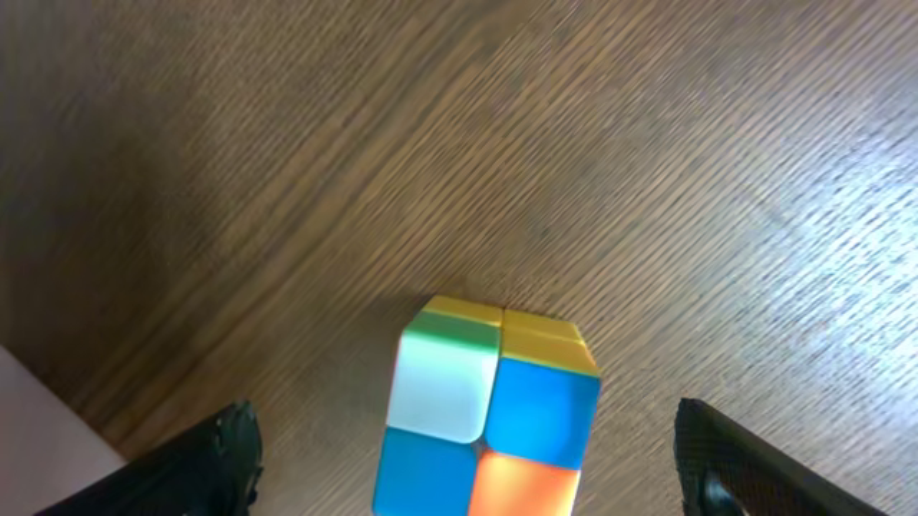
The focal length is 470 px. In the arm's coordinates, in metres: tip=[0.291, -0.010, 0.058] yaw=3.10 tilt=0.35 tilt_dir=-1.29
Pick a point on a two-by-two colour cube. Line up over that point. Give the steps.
Two-by-two colour cube: pixel (489, 423)
Where the gripper would land: (462, 394)
Gap right in the picture ~ 0.006 m
Gap up in the picture ~ -0.007 m
Picture right, in the arm's axes = (cos(yaw), sin(yaw)) = (cos(3.10), sin(3.10)) = (-0.999, 0.042)
Picture up, in the arm's axes = (-sin(yaw), cos(yaw)) = (-0.042, -0.999)
Move = gap right * picture right + gap up * picture up = 0.006 * (-0.999, 0.042) + (-0.007) * (-0.042, -0.999) = (-0.006, 0.007) m
Target = tip + move = (0.291, -0.010) + (-0.006, 0.007) = (0.285, -0.003) m
Distance to move = sqrt((-0.006)**2 + 0.007**2) = 0.009 m
Lined up already (within 0.02 m)? 0.009 < 0.02, so yes
